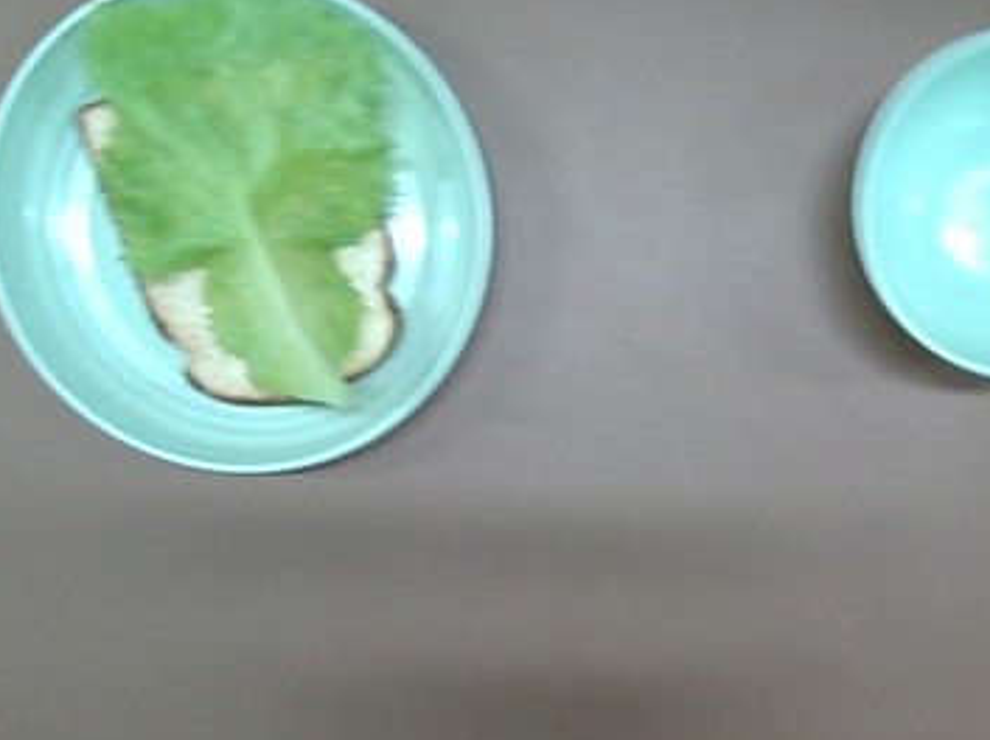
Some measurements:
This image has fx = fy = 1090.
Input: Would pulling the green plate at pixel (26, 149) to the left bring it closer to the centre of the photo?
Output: no
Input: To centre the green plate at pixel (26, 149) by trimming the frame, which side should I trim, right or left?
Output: right
